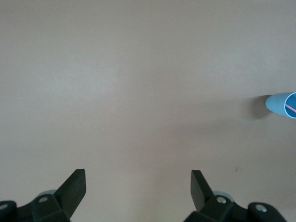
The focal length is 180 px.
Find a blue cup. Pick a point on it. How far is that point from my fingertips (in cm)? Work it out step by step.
Where the fingertips would meet: pixel (138, 180), depth ~ 16.4 cm
Blue cup: pixel (279, 103), depth ~ 53.5 cm
Forward = object depth - fingertip depth = 53.5 - 16.4 = 37.1 cm
Right of the fingertips ~ 40.1 cm
Down from the fingertips ~ -9.0 cm
Straight-line distance = sqrt(forward**2 + right**2 + down**2) = sqrt(37.1**2 + 40.1**2 + (-9.0)**2) = 55.4 cm
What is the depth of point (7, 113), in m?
0.612
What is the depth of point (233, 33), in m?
0.586
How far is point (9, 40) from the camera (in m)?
0.583
